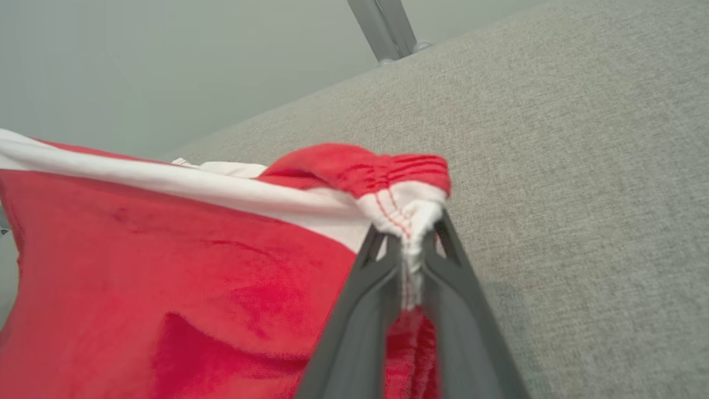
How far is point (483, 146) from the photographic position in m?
0.188

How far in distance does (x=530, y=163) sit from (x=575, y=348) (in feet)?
0.273

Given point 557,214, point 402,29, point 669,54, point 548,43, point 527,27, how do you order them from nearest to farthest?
point 557,214, point 669,54, point 548,43, point 527,27, point 402,29

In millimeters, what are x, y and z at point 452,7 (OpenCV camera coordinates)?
(151, -296, 560)

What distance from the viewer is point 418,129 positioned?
22.3 cm

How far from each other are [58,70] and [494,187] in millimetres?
803

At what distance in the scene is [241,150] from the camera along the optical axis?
32.5 centimetres

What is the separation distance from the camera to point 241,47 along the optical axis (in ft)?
2.079

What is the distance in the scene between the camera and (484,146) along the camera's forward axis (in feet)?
0.614

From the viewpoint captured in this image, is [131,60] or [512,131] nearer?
[512,131]

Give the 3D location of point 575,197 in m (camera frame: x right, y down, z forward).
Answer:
(0.089, 0.000, 0.145)

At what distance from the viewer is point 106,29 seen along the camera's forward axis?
62.8 cm

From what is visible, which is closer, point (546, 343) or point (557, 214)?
point (546, 343)

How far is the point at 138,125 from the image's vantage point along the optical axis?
2.499ft

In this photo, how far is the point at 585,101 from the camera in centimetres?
17.6

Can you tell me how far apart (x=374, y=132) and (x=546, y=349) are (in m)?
0.163

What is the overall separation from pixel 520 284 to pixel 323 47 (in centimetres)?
57.3

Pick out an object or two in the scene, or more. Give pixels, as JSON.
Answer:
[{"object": "garment", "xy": [150, 291]}]
